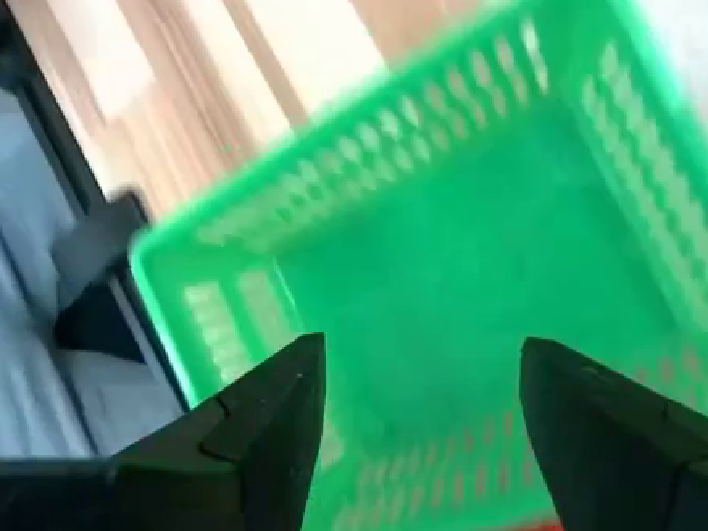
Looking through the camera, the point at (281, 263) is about 8.2 inches away.
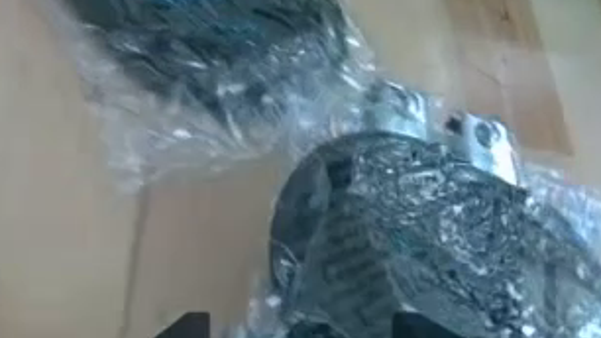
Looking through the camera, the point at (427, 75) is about 8.1 inches away.
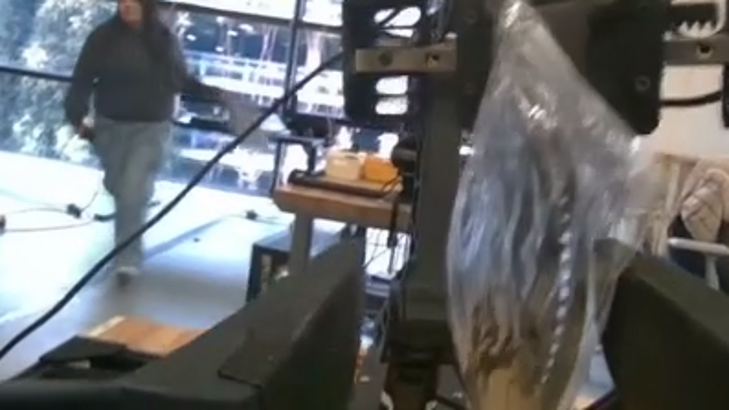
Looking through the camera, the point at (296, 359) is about 2.7 inches away.
